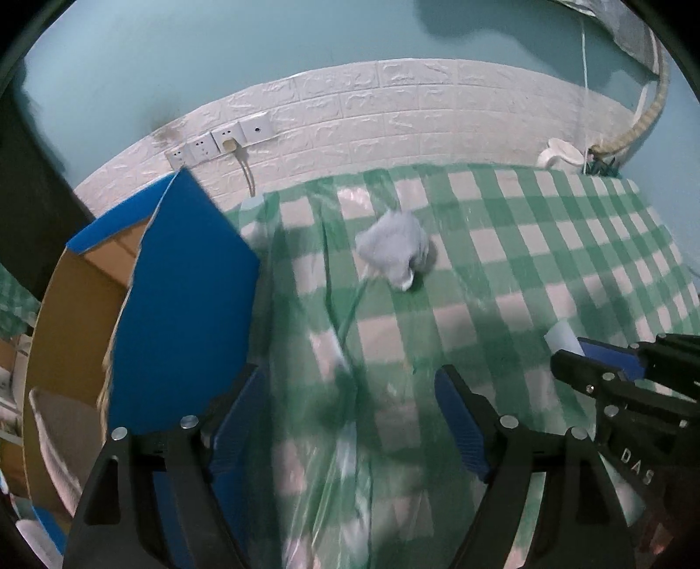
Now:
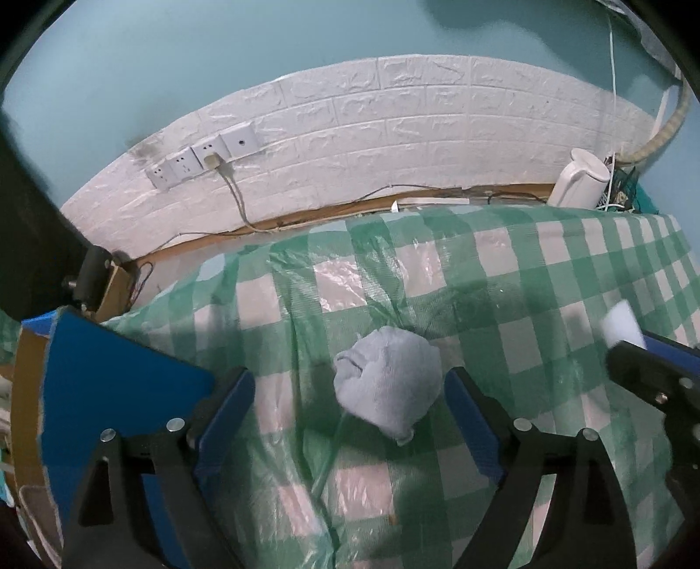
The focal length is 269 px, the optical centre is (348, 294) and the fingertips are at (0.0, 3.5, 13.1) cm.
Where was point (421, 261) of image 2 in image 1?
[412, 190]
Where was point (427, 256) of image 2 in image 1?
[416, 187]
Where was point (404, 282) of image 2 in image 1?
[401, 201]
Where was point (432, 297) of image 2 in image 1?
[420, 211]
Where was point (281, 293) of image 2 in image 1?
[315, 208]
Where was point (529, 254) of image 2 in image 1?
[490, 190]
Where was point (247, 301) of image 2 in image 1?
[289, 214]
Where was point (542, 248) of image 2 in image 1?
[500, 186]
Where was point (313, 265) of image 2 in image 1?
[337, 191]
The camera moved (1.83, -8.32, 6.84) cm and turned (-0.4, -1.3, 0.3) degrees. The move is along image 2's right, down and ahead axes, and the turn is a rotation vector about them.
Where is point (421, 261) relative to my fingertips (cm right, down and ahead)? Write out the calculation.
In image 1: (412, 190)
Lens distortion: too large to triangulate
Estimated depth ≈ 17.7 cm
Right of the camera ≈ 5.0 cm
Down from the camera ≈ -2.3 cm
From the fingertips = (right, down, depth) - fingertips = (5.0, -2.3, 17.7) - (0.0, 3.5, 13.1) = (5.0, -5.8, 4.6) cm
Is that point where the fingertips would close? no
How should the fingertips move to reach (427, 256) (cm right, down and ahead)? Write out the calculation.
In image 1: (416, 187)
Lens distortion: too large to triangulate
Estimated depth ≈ 17.7 cm
Right of the camera ≈ 5.4 cm
Down from the camera ≈ -2.6 cm
From the fingertips = (right, down, depth) - fingertips = (5.4, -2.6, 17.7) - (0.0, 3.5, 13.1) = (5.4, -6.1, 4.6) cm
Is that point where the fingertips would close? no
